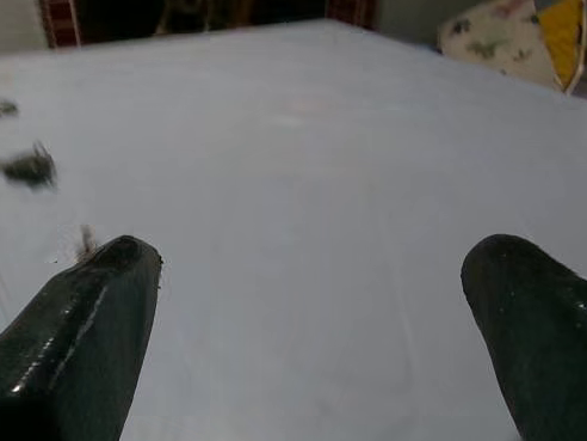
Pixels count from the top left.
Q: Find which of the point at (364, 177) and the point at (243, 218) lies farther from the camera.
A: the point at (364, 177)
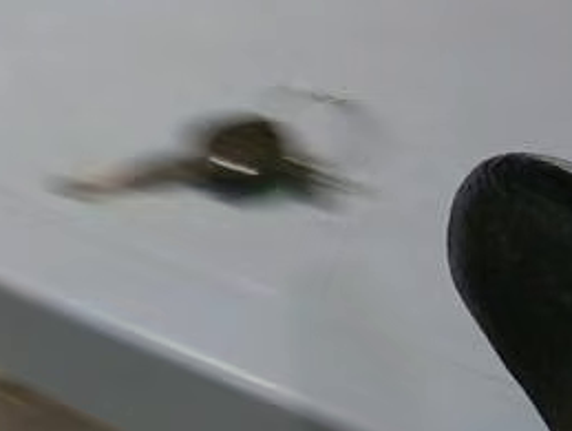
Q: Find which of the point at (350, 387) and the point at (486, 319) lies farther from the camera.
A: the point at (350, 387)
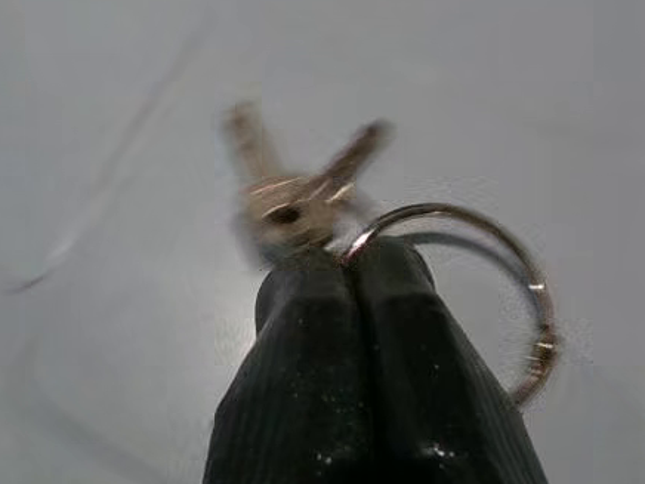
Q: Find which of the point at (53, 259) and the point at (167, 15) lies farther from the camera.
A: the point at (167, 15)
